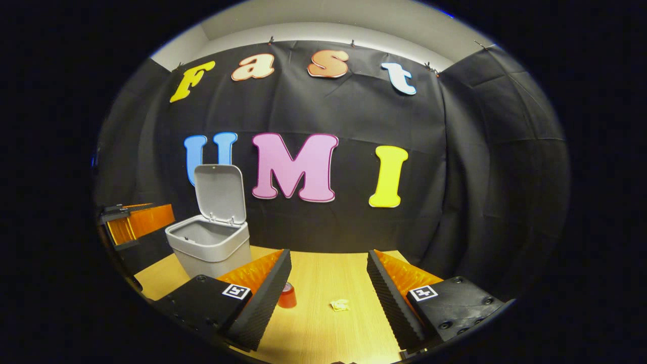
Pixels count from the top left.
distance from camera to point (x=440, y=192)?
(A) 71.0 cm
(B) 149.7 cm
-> A
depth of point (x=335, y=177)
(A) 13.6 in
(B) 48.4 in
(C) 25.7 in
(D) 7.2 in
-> C
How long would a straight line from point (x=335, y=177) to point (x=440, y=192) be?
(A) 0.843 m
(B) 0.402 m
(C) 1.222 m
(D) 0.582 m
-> D
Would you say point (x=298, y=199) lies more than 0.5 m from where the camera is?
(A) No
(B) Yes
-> B
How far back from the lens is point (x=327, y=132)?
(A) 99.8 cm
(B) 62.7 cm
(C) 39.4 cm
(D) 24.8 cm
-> B
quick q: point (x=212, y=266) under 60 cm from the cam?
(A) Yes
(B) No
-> A
